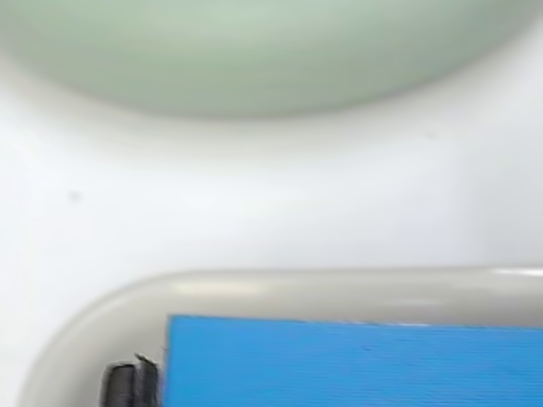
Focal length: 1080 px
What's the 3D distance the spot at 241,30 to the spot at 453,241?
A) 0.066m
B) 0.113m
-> B)
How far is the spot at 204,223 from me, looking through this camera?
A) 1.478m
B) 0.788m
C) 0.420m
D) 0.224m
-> C)
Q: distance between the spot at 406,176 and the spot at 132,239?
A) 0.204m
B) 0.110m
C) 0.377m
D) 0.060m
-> B)
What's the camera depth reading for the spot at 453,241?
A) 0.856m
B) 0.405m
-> B)
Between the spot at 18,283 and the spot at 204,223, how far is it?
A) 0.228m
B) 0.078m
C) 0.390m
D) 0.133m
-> B)
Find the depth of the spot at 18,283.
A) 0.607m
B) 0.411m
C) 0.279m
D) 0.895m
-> B)
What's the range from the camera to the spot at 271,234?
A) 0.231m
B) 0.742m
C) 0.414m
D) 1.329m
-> C)
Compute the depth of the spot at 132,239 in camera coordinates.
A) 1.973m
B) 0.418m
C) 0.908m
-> B)
